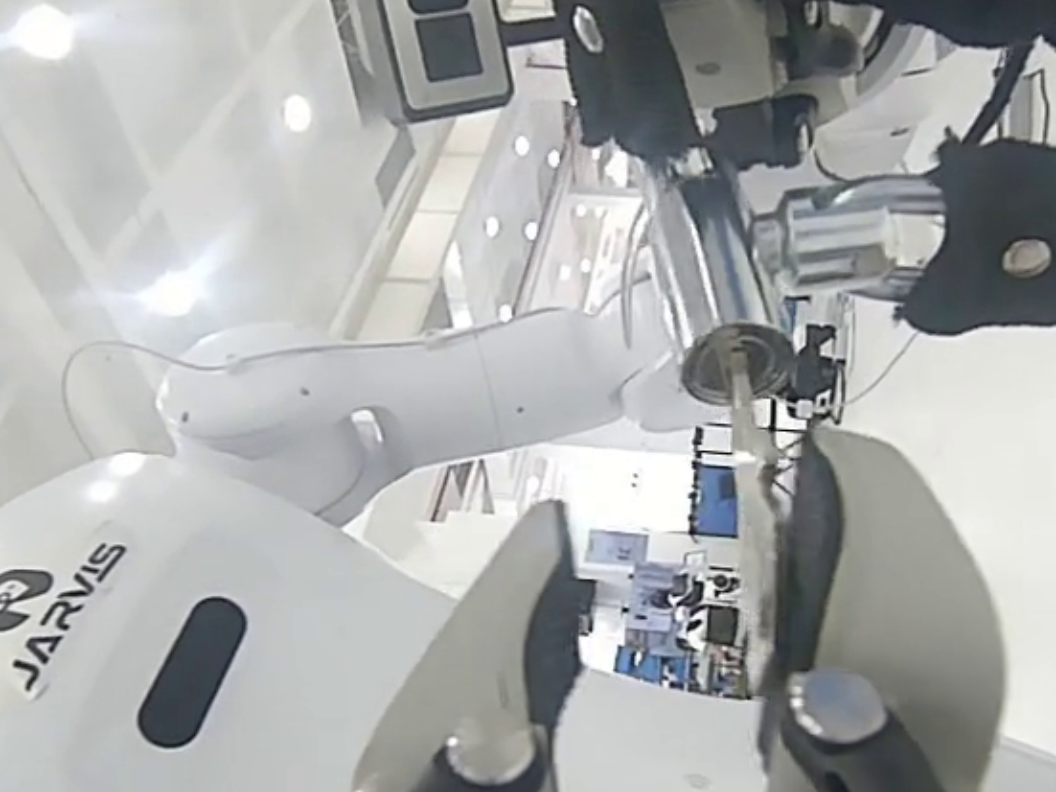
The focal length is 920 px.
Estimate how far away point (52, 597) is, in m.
0.368
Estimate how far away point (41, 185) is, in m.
3.419
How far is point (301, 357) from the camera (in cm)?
57.7
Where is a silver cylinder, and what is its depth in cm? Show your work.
Position in the image: (725, 319)
Edges: (690, 174), (740, 375)
Size in the image = √((740 − 690)² + (375 − 174)²) = 207 px
True size ≈ 3.7 cm
Distance from the camera = focal length × true size / size in the image = 920 × 3.7 / 207 = 16.4 cm
